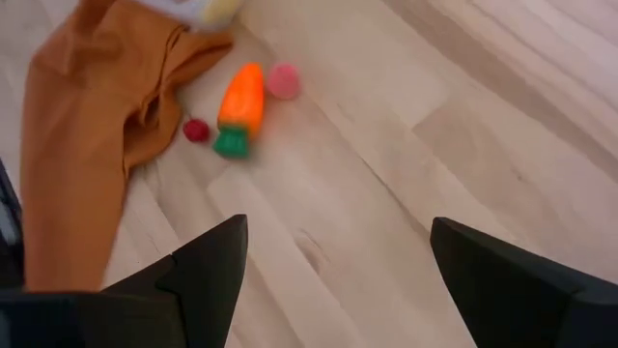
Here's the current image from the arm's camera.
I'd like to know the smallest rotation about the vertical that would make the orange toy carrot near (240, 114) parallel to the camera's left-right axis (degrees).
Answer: 76
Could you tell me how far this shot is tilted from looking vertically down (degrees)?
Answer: 17
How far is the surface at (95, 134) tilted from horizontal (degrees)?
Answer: 9
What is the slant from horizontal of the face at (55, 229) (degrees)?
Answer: 22
